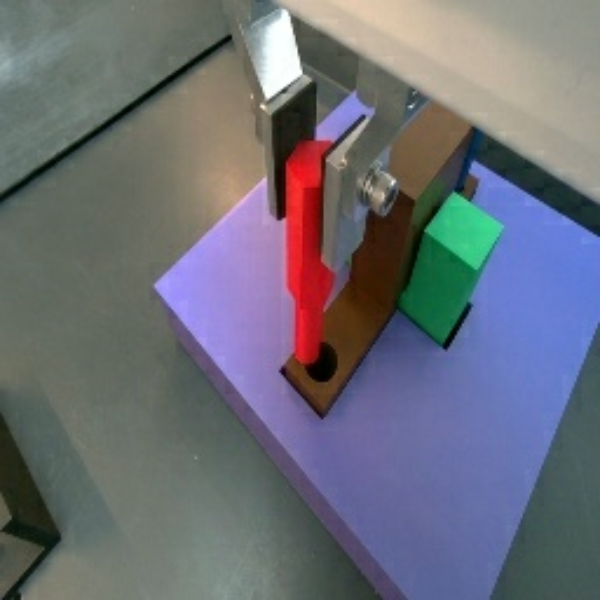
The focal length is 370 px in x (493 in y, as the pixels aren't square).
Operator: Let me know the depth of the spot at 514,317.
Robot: approx. 9.0 in
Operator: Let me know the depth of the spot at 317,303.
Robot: approx. 7.0 in
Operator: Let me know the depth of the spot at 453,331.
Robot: approx. 9.0 in
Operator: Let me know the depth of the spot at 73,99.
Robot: approx. 15.4 in
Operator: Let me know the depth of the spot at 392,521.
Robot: approx. 7.1 in
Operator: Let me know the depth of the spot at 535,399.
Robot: approx. 8.1 in
